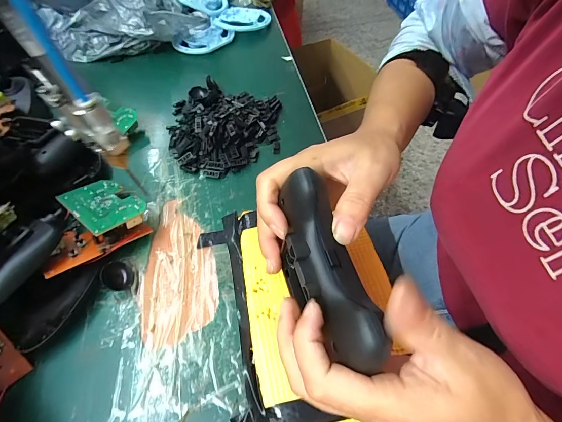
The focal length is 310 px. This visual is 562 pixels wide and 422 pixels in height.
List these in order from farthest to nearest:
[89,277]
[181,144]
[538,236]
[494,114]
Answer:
1. [181,144]
2. [89,277]
3. [494,114]
4. [538,236]

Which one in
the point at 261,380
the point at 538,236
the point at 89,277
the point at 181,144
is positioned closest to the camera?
the point at 538,236

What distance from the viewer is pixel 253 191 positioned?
1.152 feet

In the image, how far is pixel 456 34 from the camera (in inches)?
11.19

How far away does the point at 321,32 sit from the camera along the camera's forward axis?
2032 mm

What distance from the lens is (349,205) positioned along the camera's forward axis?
0.643ft

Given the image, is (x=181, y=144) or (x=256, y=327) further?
(x=181, y=144)

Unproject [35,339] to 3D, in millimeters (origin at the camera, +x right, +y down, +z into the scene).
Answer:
(-200, 104, 255)

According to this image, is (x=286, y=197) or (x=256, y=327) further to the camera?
(x=256, y=327)

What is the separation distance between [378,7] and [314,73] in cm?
150.1

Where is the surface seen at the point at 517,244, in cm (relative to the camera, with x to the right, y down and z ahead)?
(14.6, 2.1, 19.4)

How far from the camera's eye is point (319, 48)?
107.8 cm

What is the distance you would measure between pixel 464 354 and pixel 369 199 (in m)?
0.095

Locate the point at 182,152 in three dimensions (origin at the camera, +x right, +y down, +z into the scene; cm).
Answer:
(-11.9, -7.0, 37.7)

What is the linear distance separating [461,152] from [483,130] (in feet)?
0.066

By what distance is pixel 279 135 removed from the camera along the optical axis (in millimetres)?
400

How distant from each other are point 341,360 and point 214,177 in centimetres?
25.7

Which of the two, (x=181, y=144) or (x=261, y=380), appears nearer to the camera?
(x=261, y=380)

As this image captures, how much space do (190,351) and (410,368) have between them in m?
0.176

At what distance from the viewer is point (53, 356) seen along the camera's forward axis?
259 mm

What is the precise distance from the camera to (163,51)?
0.534 m

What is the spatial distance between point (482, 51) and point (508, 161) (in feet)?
0.467

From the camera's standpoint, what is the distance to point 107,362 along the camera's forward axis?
25.5cm
